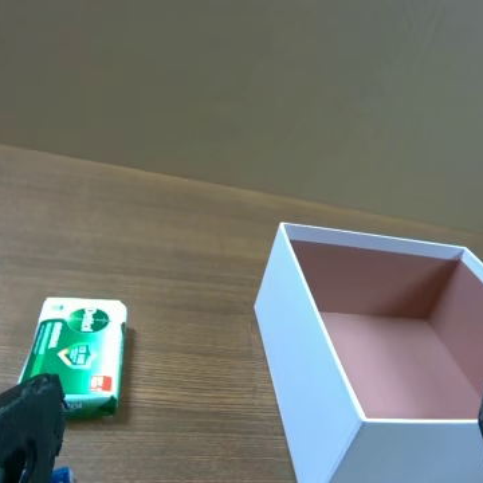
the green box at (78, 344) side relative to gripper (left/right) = Left
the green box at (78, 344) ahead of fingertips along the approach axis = 151 mm
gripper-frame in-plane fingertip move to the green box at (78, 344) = 126 mm left, 110 mm down
